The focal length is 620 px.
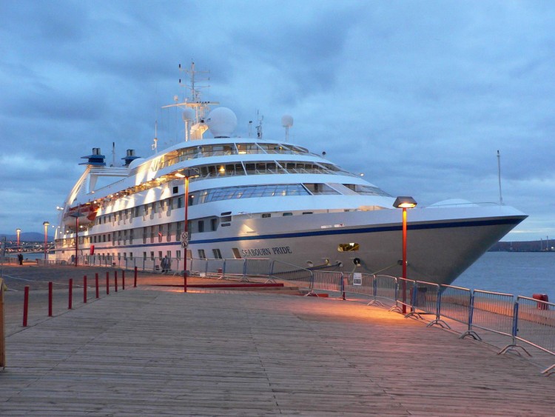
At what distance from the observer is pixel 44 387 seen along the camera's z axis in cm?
668

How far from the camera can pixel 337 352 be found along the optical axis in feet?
33.2

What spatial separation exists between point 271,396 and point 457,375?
10.7ft

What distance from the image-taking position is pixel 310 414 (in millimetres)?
6152

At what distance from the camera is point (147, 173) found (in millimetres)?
46688

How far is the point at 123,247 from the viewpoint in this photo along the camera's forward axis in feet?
169

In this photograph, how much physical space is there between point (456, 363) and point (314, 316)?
20.0ft

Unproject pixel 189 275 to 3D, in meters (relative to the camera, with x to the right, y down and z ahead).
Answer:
(-4.74, 3.57, 33.16)

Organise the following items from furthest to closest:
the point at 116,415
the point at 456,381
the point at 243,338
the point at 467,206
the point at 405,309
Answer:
1. the point at 467,206
2. the point at 405,309
3. the point at 243,338
4. the point at 456,381
5. the point at 116,415

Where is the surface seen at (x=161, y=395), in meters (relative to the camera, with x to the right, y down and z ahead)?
(-1.23, 1.99, 6.58)

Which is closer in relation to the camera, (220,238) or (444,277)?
(444,277)

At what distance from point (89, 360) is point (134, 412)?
257 cm

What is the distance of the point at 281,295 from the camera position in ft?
75.4

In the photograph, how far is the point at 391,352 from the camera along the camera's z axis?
10.4 metres

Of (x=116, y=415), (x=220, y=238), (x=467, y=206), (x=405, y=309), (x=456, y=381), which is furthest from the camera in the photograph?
(x=220, y=238)

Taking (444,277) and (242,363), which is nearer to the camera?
(242,363)

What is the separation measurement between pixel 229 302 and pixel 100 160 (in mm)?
55501

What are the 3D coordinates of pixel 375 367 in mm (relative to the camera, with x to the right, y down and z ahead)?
(1417, 2289, 8945)

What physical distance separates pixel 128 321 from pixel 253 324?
259 cm

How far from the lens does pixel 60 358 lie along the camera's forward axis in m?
8.27

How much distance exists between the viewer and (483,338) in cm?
1473

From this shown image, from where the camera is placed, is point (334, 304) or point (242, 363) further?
point (334, 304)

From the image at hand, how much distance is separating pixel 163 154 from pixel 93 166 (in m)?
26.7
